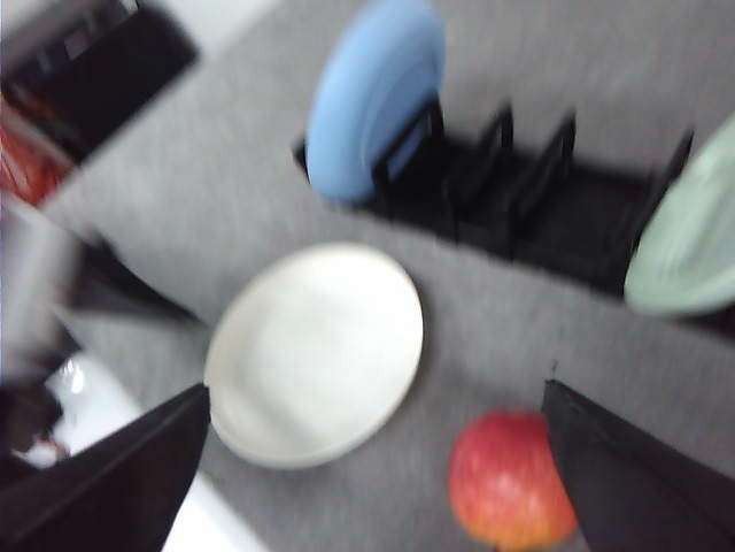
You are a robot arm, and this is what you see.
Q1. distance the blue plate located at (384, 69) and the black rack located at (555, 212)
A. 5 inches B. 7 inches C. 12 inches
A1. B

Q2. Hey, how wide's the white plate located at (315, 350)?
A. 8 inches B. 16 inches
A2. A

